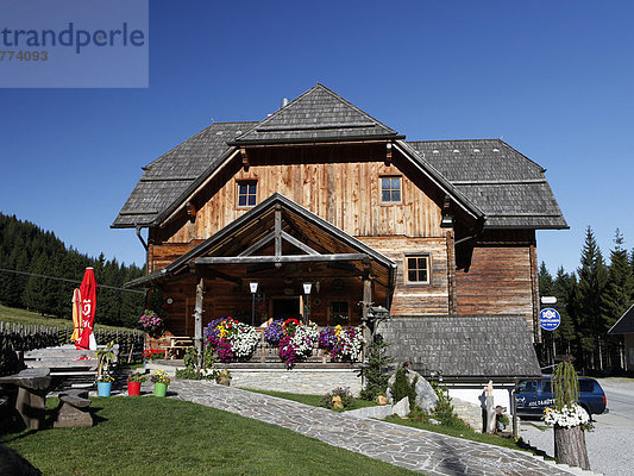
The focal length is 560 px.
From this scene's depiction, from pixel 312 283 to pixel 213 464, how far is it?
10.7m

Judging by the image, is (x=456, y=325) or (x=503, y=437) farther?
(x=456, y=325)

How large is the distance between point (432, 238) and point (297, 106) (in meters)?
7.79

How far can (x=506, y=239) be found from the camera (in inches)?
952

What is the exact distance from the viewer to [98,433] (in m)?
9.50

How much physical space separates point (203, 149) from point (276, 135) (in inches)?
226

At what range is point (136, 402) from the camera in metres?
12.6

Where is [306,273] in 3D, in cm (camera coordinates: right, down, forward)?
(-39, 127, 2052)

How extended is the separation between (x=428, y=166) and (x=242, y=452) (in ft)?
47.3

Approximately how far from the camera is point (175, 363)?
61.7 feet

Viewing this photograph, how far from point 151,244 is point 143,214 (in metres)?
1.46

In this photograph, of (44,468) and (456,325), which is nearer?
(44,468)

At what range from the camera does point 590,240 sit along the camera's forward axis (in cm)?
5610

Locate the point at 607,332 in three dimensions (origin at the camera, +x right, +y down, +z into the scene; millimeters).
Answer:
(25057, 8161, 48328)

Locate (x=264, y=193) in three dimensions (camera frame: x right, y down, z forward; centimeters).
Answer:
(-210, -179, 2268)

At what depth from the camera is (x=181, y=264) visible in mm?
17804

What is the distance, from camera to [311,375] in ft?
54.2

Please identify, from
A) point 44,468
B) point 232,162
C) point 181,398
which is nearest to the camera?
point 44,468

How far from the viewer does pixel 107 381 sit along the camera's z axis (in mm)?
13754

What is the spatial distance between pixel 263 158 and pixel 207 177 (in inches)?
97.8

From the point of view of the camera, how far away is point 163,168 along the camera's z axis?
84.5 ft

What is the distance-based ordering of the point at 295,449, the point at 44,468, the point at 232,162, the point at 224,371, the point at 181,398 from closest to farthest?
the point at 44,468 → the point at 295,449 → the point at 181,398 → the point at 224,371 → the point at 232,162

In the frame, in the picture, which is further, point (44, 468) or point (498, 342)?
point (498, 342)
